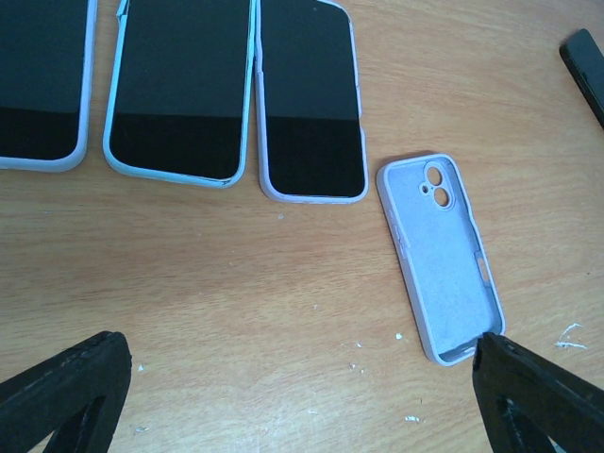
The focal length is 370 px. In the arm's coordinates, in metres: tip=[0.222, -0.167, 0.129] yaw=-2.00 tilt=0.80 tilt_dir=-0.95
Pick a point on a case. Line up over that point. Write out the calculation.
Case: pixel (441, 258)
Where the gripper would land: (200, 328)
Offset right in the image ≈ 0.176 m
Offset up in the image ≈ 0.051 m
Image right, in the arm's axes = (cos(yaw), sin(yaw)) = (cos(-2.00), sin(-2.00)) = (-0.416, -0.909)
Image up, in the arm's axes = (-sin(yaw), cos(yaw)) = (0.909, -0.416)
Move = offset right × image right + offset up × image up = 0.176 × (-0.416, -0.909) + 0.051 × (0.909, -0.416) = (-0.027, -0.181) m
Target = tip + move = (0.222, -0.167) + (-0.027, -0.181) = (0.195, -0.348) m
Distance to move = √((-0.027)² + (-0.181)²) = 0.183 m
Lined up before the move (within 0.02 m)? 0.183 ≥ 0.02, so no
